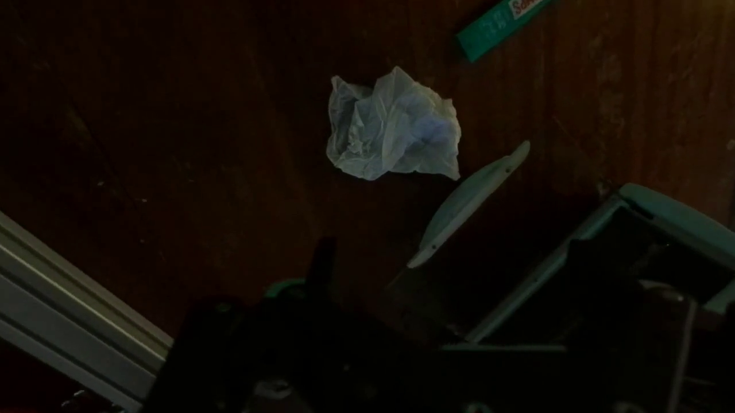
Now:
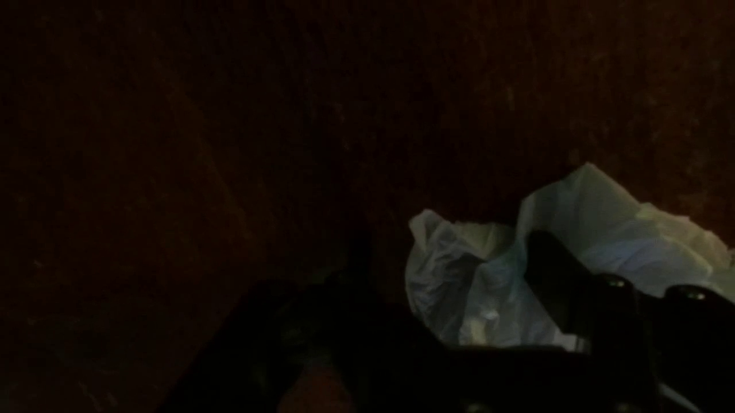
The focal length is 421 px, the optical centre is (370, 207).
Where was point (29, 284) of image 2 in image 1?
[157, 105]
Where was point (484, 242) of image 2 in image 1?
[359, 92]
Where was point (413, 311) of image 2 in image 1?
[330, 122]
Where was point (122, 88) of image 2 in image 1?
[217, 17]
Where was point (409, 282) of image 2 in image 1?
[330, 109]
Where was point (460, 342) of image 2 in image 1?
[349, 137]
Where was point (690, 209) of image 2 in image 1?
[431, 85]
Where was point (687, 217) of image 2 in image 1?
[429, 87]
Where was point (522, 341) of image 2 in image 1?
[374, 137]
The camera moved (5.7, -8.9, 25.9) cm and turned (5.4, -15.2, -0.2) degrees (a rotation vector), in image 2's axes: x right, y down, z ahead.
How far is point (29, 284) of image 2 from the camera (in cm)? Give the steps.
Match in image 1: (157, 105)
Lens distortion: small
Without the rotation = (157, 105) rotated by (-5.4, 15.2, 0.2) degrees = (286, 153)
Disparity in x = 286 − 29 = 257 px
Pixels from centre = 286 − 370 = -84 px
Depth = (focal length × move right − pixels from centre × move ahead) / disparity = (421 × 5.7 − (-84) × 25.9) / 257 = (2399.7 − (-2175.6)) / 257 = 4575.3 / 257 = 17.8 cm
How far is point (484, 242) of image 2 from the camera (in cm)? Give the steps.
Match in image 1: (359, 92)
Lens distortion: small
Without the rotation = (359, 92) rotated by (-5.4, 15.2, 0.2) degrees = (472, 131)
Disparity in y = 131 − 242 = -111 px
Pixels from centre = 131 − 207 = -76 px
Depth = (focal length × move down − pixels from centre × move ahead) / disparity = (421 × (-8.9) − (-76) × 25.9) / (-111) = (-3746.9 − (-1968.4)) / (-111) = -1778.5 / (-111) = 16.0 cm
